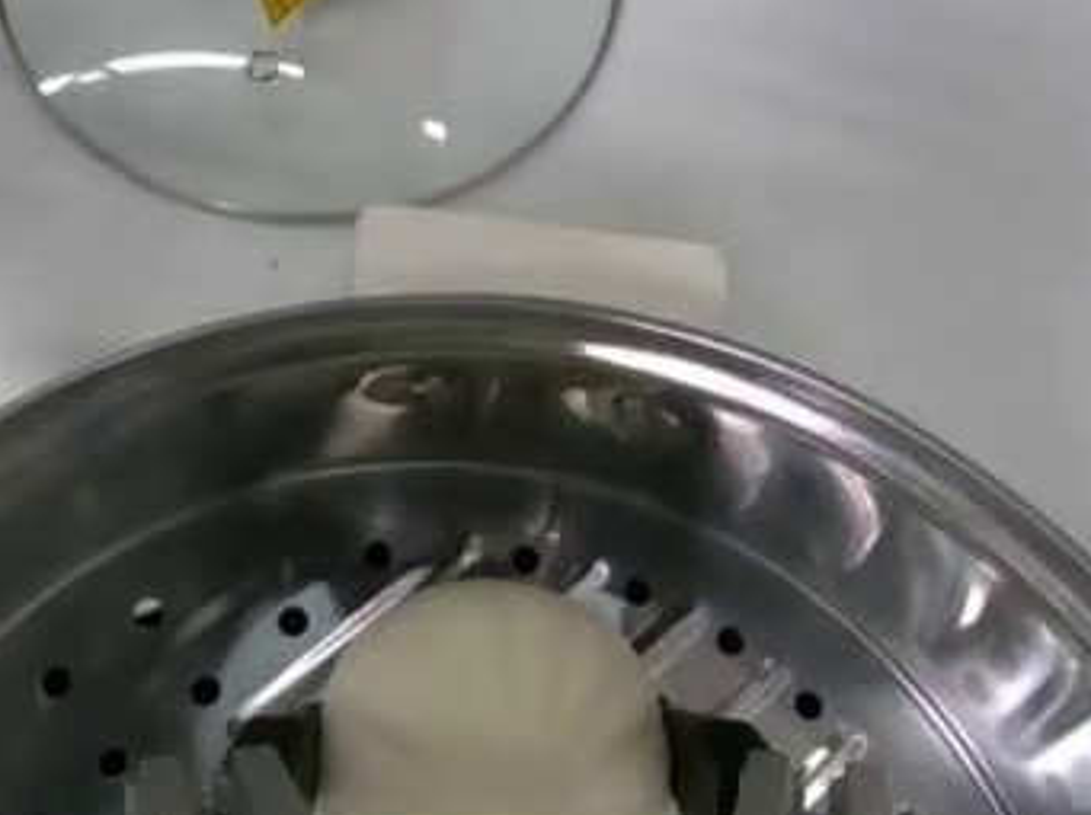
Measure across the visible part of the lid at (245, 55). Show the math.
Actual size ~ 25.5 cm
Endpoints: (17, 55), (603, 55)
Size in the image = 603 - 17 = 586 px
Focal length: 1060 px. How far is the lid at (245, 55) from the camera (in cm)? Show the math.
Distance from the camera = focal length * actual size / size in the image = 1060 * 25.5 / 586 = 46.1 cm
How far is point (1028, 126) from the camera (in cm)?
48.9
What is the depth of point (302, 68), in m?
0.46
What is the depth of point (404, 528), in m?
0.25
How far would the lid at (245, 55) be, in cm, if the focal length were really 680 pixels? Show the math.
Distance from the camera = focal length * actual size / size in the image = 680 * 25.5 / 586 = 29.6 cm
